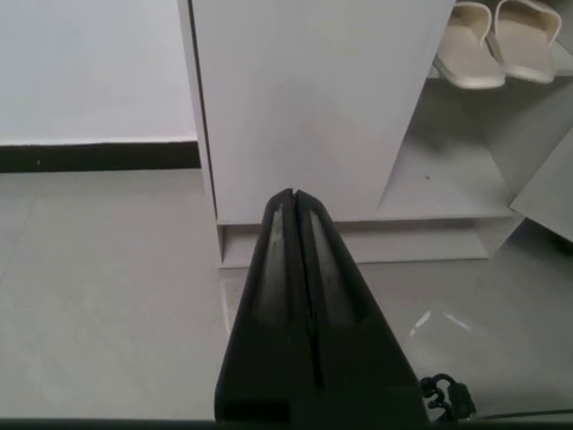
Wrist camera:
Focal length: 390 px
| depth to the spot at pixel 44,378 | 0.577 metres |
| lens-to-spot at pixel 567,104 distance | 0.552 metres |
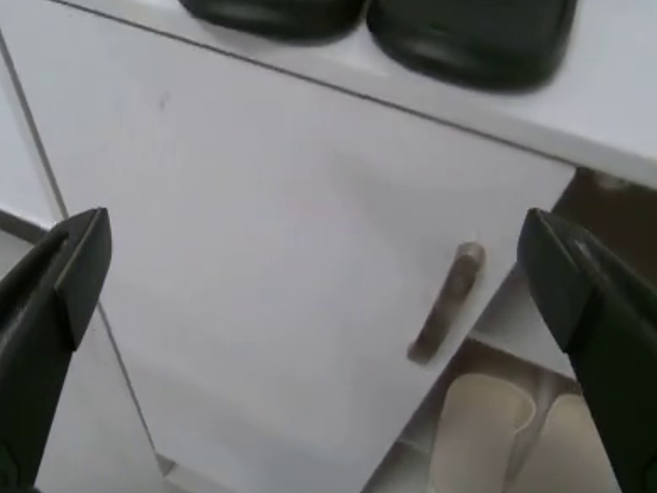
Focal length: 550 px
| depth to the pale slippers seen at 485,448 | 0.551 metres |
| lens-to-spot at pixel 477,147 distance | 0.220 metres |
